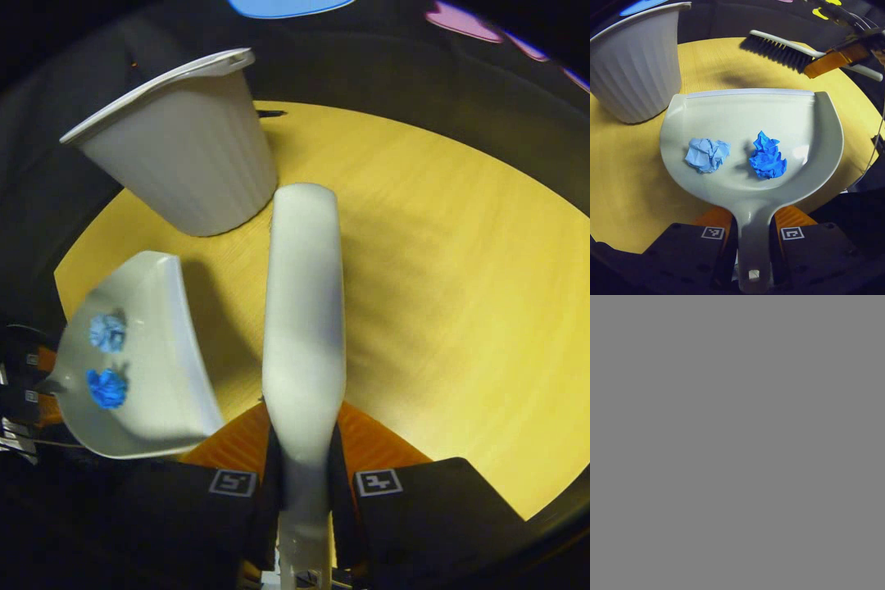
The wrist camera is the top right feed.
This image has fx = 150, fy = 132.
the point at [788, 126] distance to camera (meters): 0.151
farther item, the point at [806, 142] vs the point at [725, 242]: point at [806, 142]
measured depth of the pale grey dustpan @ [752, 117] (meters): 0.154
